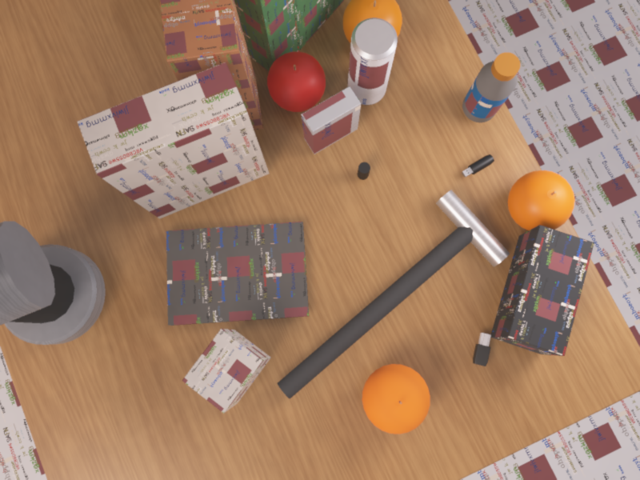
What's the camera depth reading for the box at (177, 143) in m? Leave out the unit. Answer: 0.549
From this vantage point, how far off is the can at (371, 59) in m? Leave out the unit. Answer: 0.639
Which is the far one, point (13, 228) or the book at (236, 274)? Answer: book at (236, 274)
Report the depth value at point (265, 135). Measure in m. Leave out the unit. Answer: 0.762
